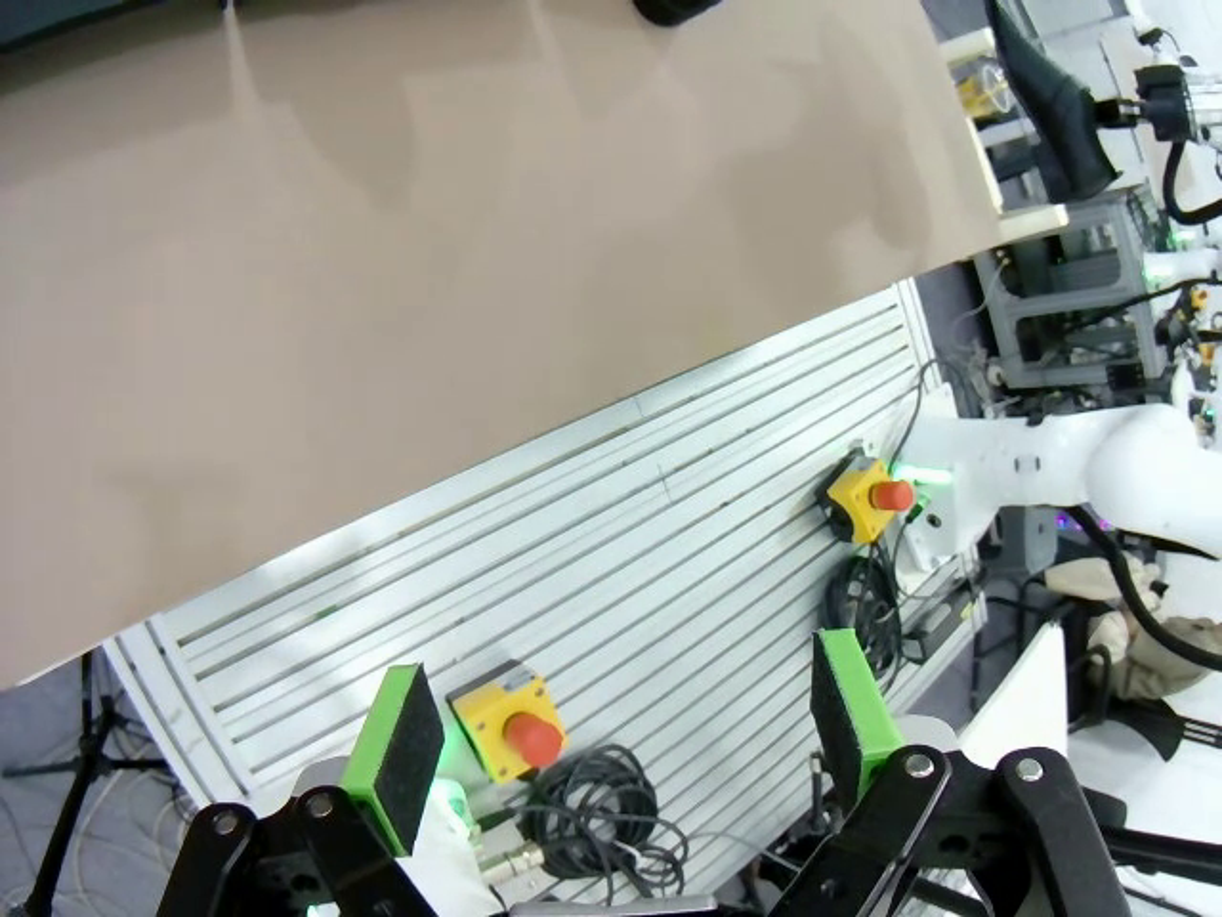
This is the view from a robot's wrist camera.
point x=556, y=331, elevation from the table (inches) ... 0
